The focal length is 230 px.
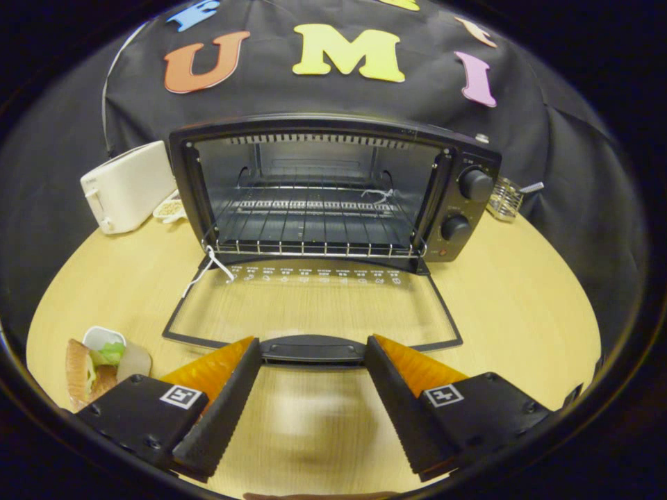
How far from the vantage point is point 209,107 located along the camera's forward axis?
0.47 metres

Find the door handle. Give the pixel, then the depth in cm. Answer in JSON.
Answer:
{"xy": [313, 349], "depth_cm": 14.0}

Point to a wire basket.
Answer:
[503, 198]

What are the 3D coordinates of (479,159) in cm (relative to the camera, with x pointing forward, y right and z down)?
(16.9, 14.3, -10.1)

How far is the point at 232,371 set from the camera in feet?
0.30

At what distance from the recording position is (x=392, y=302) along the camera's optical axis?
0.24 meters

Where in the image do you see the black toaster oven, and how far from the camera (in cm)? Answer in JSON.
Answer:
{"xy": [462, 208], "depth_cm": 20.8}

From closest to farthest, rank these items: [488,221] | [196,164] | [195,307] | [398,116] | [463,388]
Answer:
[463,388] → [196,164] → [195,307] → [488,221] → [398,116]

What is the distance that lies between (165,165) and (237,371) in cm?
49.7

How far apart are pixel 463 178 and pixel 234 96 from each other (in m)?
0.65

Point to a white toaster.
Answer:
(124, 187)

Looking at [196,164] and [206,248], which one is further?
[206,248]

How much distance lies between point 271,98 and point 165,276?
0.59 meters

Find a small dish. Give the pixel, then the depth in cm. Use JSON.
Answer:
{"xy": [169, 207], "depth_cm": 35.1}

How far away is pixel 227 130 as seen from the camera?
15.0 centimetres

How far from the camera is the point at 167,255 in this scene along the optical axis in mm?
272

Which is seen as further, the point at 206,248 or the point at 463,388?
the point at 206,248

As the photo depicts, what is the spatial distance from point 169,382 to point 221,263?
0.20 meters

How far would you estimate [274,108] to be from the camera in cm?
50.5

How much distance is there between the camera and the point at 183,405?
0.05 m

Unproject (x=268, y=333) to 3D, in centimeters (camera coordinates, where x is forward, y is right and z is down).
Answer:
(19.7, -6.1, 9.2)

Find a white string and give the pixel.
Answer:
(219, 264)

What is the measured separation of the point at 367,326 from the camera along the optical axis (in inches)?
8.44
